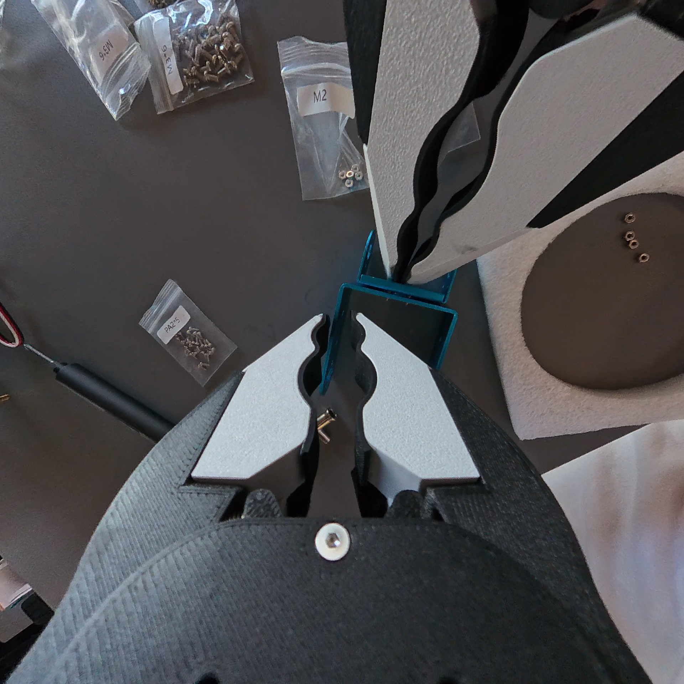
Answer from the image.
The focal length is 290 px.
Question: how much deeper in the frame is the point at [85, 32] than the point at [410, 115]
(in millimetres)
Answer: Roughly 69 millimeters.

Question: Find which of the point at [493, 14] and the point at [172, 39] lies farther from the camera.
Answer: The point at [172, 39].

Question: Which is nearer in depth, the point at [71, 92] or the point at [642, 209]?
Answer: The point at [642, 209], it seems.

